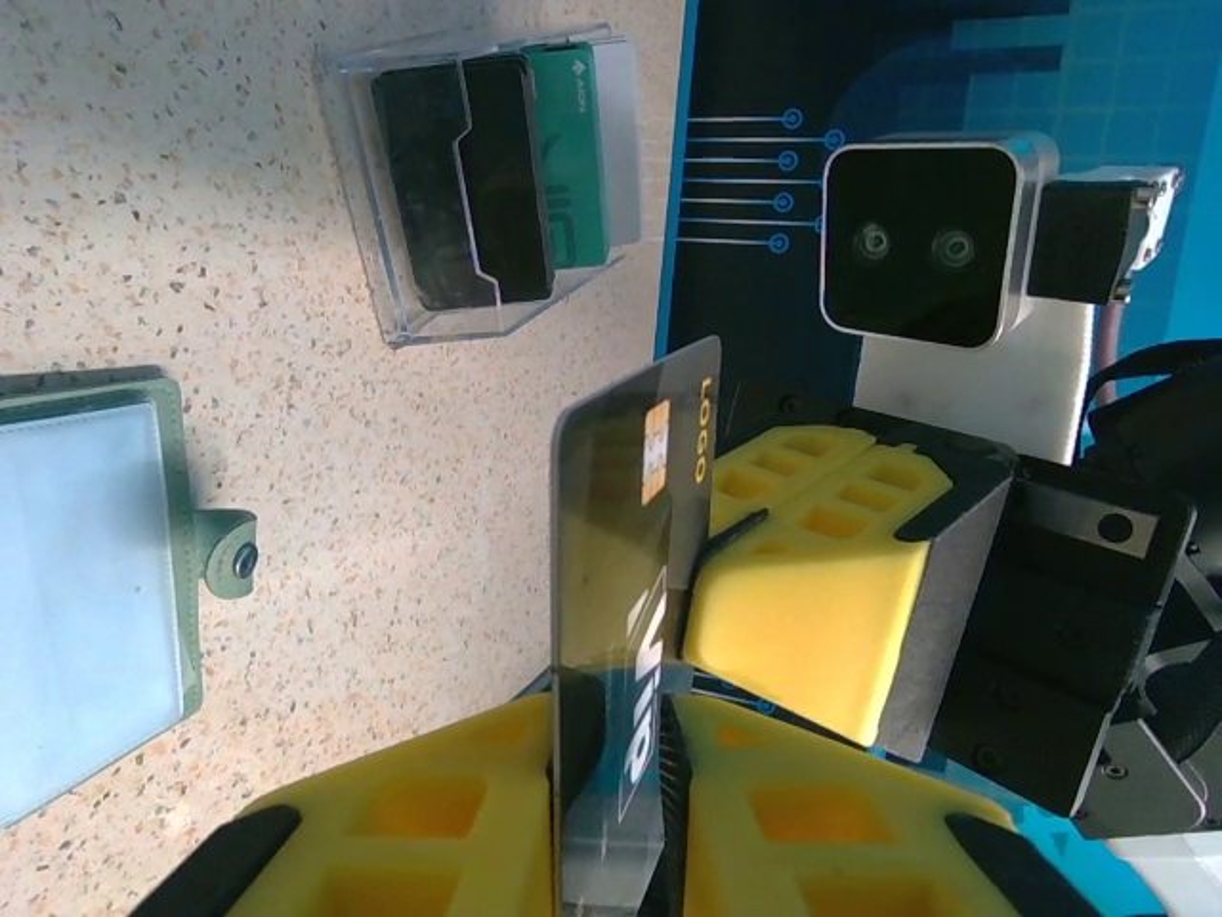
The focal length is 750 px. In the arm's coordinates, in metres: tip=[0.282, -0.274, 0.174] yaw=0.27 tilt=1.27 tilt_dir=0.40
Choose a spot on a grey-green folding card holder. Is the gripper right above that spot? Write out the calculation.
Grey-green folding card holder: at (107, 545)
Going straight down, the gripper lands at: (621, 730)
Error right in the picture ≈ 0.046 m, after correcting for the viewing angle (in raw pixels, the point is left of the landing spot)
Error up in the picture ≈ -0.020 m, after correcting for the viewing angle (in raw pixels, the point is above the landing spot)
Picture right, in the arm's axes = (cos(yaw), sin(yaw)) = (cos(0.27), sin(0.27)) = (0.964, 0.267)
Picture up, in the arm's axes = (-sin(yaw), cos(yaw)) = (-0.267, 0.964)
Move = error right × picture right + error up × picture up = 0.046 × (0.964, 0.267) + (-0.020) × (-0.267, 0.964) = (0.050, -0.007) m
Goal = tip + move = (0.282, -0.274) + (0.050, -0.007) = (0.332, -0.281) m
Length of the move = √(0.050² + (-0.007)²) = 0.050 m
Lined up (within 0.02 m)? 0.050 ≥ 0.02, so no
